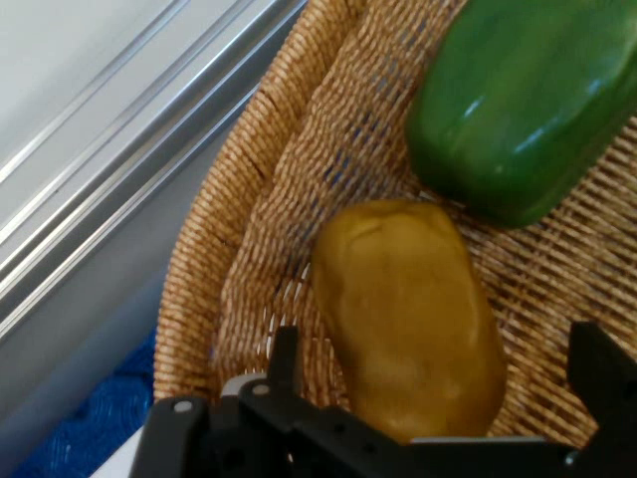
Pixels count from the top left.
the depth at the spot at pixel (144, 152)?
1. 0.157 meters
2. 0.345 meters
2.
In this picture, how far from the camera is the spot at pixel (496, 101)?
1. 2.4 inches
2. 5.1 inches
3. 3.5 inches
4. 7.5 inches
4.
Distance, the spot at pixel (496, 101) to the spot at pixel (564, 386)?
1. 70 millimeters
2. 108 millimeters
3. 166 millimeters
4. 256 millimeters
2.
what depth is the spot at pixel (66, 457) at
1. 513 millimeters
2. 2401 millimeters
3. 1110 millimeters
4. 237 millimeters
1.
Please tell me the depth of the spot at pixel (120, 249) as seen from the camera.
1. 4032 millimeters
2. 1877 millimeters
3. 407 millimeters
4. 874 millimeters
3.
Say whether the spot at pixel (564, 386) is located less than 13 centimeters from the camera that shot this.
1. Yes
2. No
2.
